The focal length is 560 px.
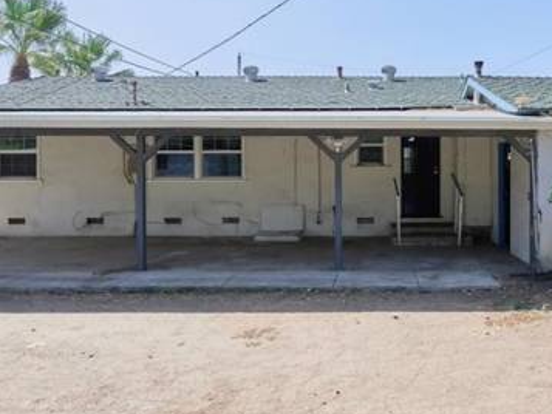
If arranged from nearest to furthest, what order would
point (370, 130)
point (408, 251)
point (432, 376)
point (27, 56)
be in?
point (432, 376) < point (370, 130) < point (408, 251) < point (27, 56)

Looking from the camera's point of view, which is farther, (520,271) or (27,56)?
(27,56)

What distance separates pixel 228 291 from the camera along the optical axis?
26.0 ft

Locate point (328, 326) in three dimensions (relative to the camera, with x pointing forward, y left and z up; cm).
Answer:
(620, -61, -130)

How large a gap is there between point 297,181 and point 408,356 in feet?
23.8

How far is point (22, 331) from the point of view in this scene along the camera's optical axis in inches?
257

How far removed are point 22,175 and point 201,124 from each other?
21.3ft

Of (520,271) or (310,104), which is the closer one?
(520,271)

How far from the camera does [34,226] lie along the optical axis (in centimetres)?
1297

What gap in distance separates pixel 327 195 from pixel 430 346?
696cm

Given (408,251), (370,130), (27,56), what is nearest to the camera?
(370,130)

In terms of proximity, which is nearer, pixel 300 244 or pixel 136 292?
pixel 136 292

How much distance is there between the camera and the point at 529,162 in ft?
27.3

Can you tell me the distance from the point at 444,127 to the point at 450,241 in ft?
12.8

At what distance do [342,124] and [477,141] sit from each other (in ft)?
16.4

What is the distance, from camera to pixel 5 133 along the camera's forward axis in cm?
908

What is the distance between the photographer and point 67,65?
23.9 meters

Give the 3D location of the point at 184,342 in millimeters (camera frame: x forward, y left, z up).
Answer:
(5920, 885, -1351)

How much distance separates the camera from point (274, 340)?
19.1ft

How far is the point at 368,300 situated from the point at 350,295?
0.32m

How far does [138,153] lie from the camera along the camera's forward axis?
889cm

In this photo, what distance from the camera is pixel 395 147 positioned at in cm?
1173

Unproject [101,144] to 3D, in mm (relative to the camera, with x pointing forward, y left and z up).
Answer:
(12557, 3704, 1396)
